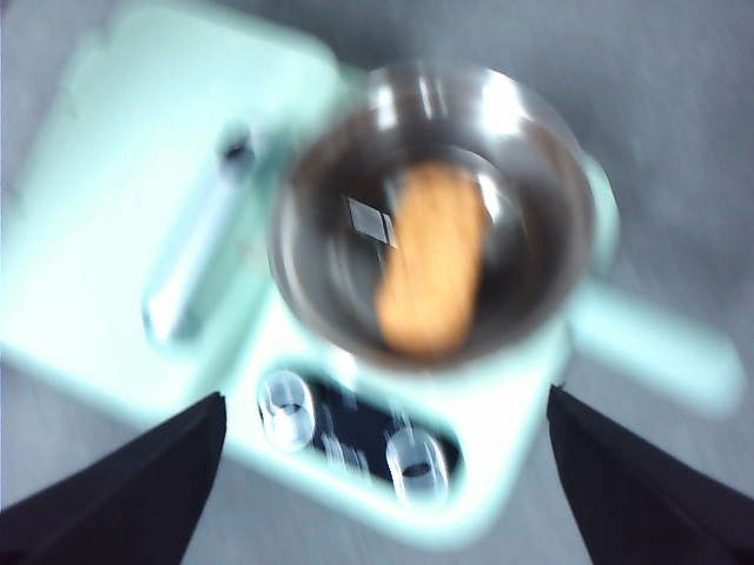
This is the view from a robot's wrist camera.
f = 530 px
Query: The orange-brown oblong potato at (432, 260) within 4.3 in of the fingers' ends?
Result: nope
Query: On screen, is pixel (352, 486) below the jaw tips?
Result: yep
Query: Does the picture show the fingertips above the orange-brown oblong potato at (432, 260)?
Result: nope
